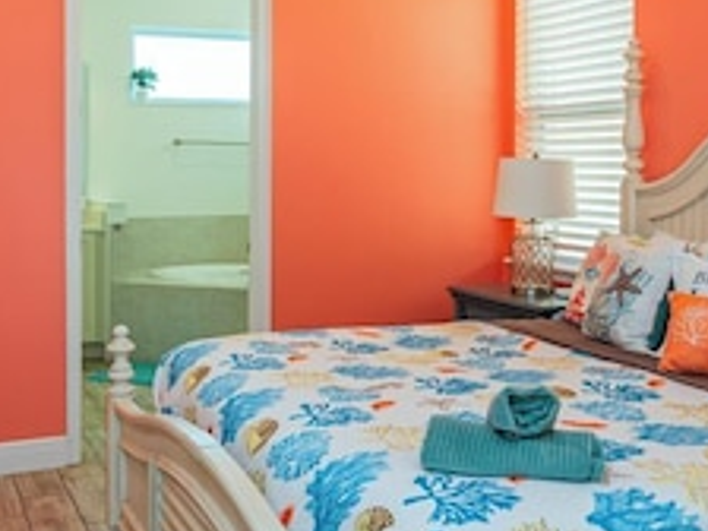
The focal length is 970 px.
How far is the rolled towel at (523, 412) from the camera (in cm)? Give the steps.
Edges: (487, 412), (559, 412)
True span ≈ 13.9 cm
Apparent span = 559 − 487 = 72 px
Distance from the camera = focal length × true span ÷ apparent span = 970 × 13.9 ÷ 72 = 187.3 cm
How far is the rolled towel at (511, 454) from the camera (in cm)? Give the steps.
Edges: (422, 441), (604, 461)
True span ≈ 33.9 cm
Apparent span = √((604 − 422)² + (461 − 441)²) = 183 px
Distance from the camera = focal length × true span ÷ apparent span = 970 × 33.9 ÷ 183 = 179.7 cm
